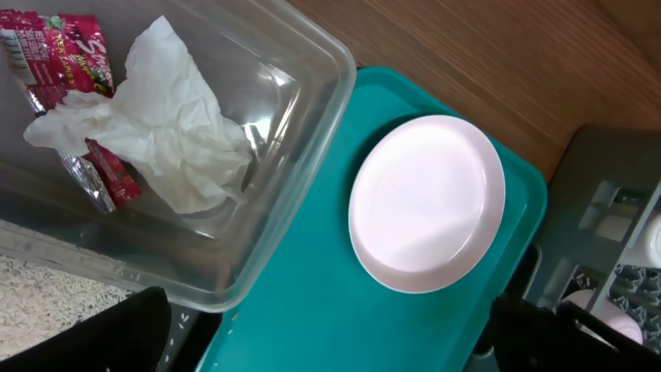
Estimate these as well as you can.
Please check if the fingers are aligned to the white tissue located at (165, 134) within 5 cm. Answer yes or no. -> No.
how much the gripper must go left-right, up-down and front-back for touching the red wrapper located at (62, 62)? Use centimetres. -> left by 18.1, up by 4.9, forward by 16.6
Distance the end effector must still advance to draw even with the white tissue located at (165, 134)? Use centimetres. Just the number. -> 16.3
